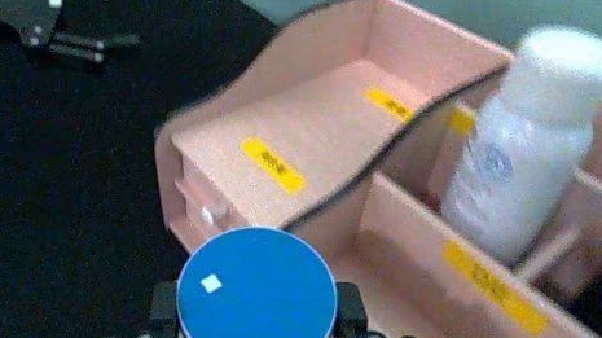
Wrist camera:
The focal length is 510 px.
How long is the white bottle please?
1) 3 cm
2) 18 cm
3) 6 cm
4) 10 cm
4) 10 cm
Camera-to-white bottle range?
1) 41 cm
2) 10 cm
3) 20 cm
3) 20 cm
